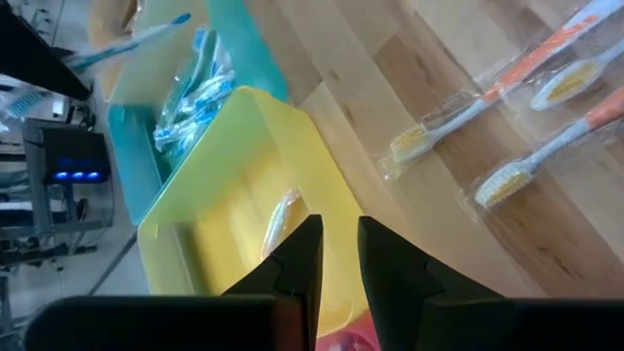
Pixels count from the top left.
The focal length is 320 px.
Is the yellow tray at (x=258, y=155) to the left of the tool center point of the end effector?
yes
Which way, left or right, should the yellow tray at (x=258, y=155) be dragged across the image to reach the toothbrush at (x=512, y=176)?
right
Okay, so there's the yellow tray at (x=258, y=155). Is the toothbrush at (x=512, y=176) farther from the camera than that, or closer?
closer
